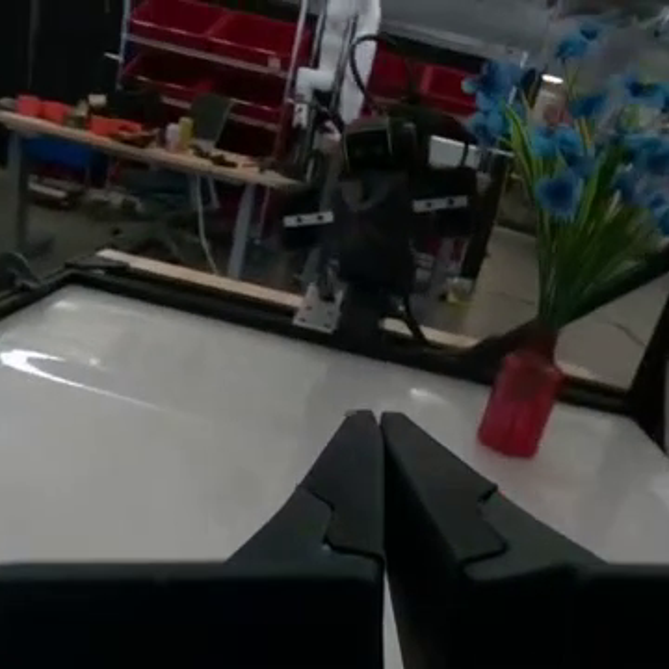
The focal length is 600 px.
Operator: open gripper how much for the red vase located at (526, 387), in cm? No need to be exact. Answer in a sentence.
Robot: The real width of the red vase located at (526, 387) is roughly 6 cm.
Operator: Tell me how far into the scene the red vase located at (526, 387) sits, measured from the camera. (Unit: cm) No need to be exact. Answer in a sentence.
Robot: The distance between the lens and the red vase located at (526, 387) is 57 cm.
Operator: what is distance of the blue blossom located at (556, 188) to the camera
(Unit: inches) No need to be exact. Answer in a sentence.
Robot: The camera sees the blue blossom located at (556, 188) at a depth of 17 in.
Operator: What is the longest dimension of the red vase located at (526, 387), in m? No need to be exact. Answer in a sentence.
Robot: The longest visible dimension of the red vase located at (526, 387) is 0.12 m.
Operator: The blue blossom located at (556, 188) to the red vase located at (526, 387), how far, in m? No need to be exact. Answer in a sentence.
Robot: Between the blue blossom located at (556, 188) and the red vase located at (526, 387), the distance is 0.20 m.
